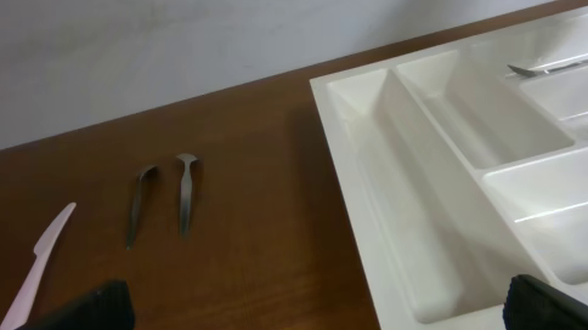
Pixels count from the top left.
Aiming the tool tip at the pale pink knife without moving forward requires 10 inches left and 8 inches down.
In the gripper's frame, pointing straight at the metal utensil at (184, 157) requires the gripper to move down.
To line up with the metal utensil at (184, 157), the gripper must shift left.
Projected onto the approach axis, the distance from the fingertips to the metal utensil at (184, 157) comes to 14 inches.
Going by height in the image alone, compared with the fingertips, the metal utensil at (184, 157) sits higher.
